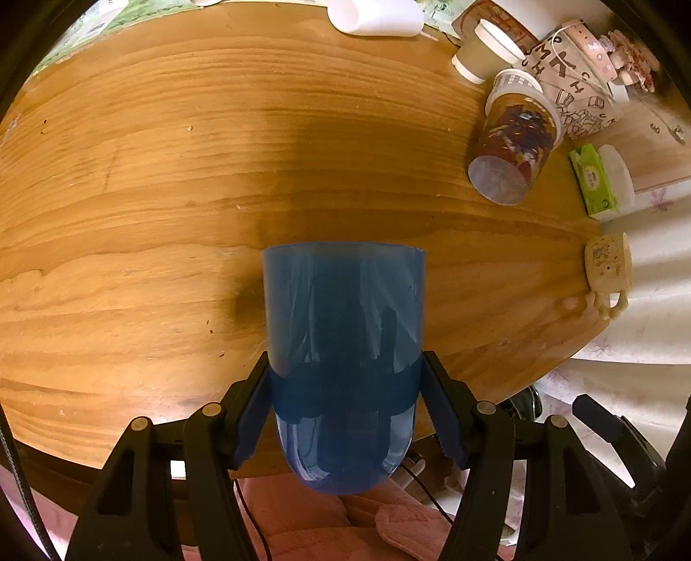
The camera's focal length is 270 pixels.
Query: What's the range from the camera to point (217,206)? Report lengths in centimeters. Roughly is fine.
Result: 14 cm
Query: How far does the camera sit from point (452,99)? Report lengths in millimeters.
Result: 215 mm
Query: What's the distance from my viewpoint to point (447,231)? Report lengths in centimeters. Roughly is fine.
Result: 19 cm
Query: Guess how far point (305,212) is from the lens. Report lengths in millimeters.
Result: 154 mm
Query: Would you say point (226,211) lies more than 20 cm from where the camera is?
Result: No
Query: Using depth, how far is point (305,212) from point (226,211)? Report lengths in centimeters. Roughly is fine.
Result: 5 cm
